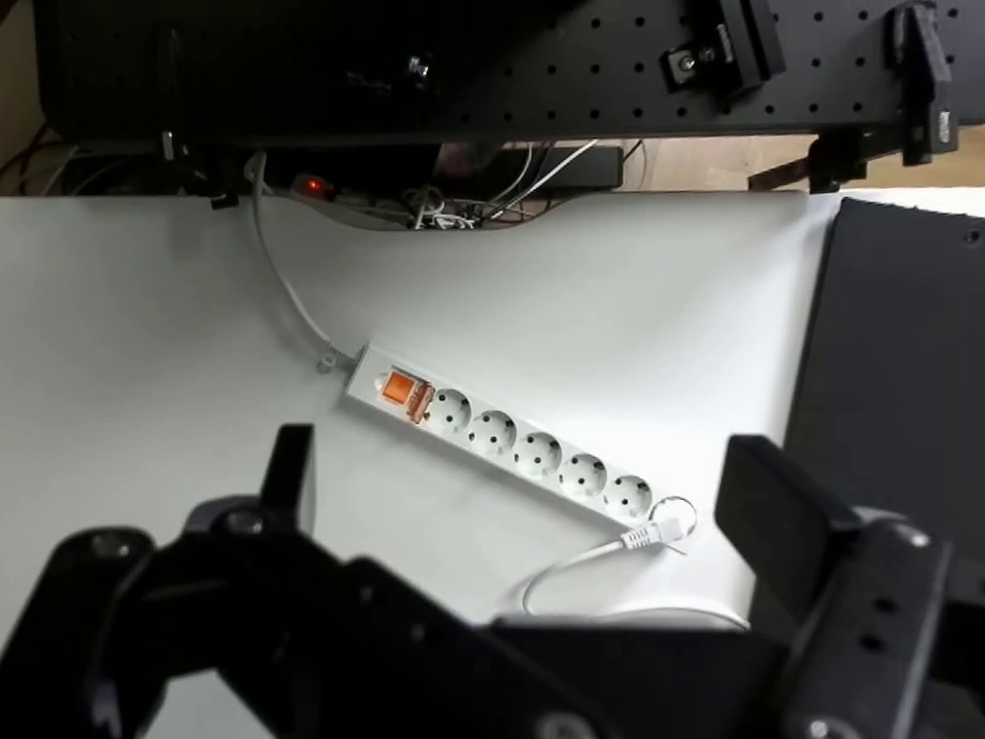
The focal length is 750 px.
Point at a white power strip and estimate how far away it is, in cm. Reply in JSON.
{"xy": [432, 403], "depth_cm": 63.9}
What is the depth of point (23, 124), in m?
1.378
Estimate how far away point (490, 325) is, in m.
0.657
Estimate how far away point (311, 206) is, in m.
0.646
